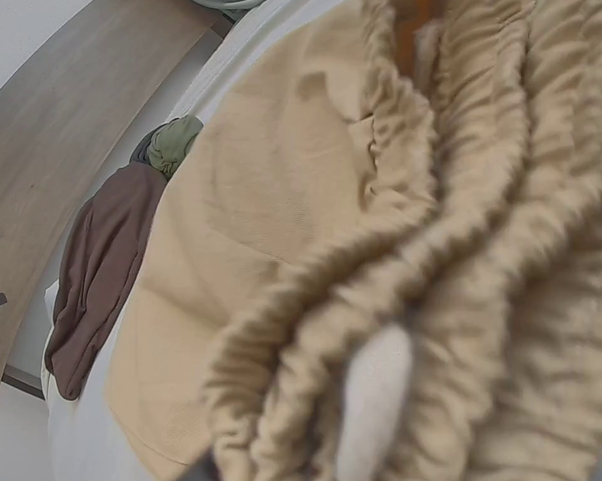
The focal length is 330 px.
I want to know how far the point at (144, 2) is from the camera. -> 38.8 inches
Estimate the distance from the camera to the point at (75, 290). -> 16.6 inches
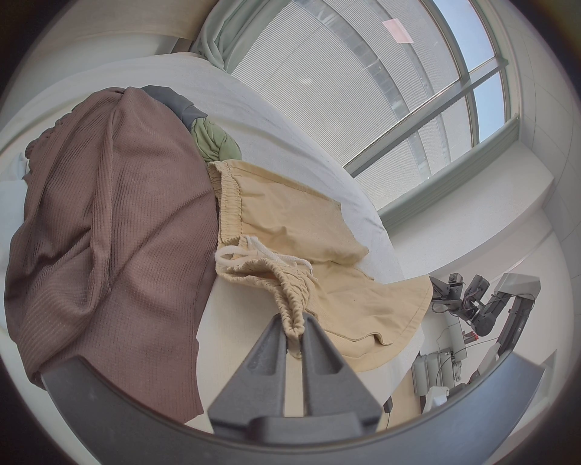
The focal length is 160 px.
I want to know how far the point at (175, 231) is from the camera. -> 5.4 inches
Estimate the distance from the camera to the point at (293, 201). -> 13.8 inches
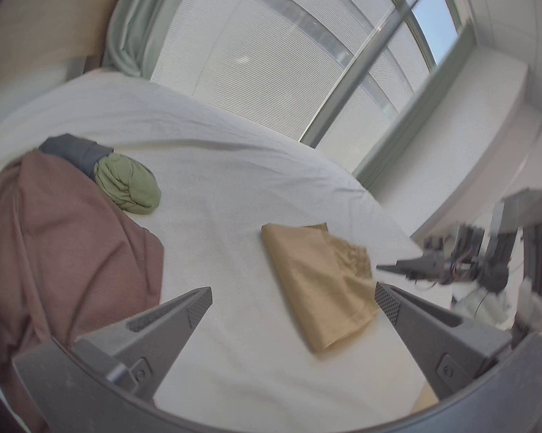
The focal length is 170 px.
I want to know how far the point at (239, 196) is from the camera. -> 16.2 inches
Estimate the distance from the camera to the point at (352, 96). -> 45.3 inches
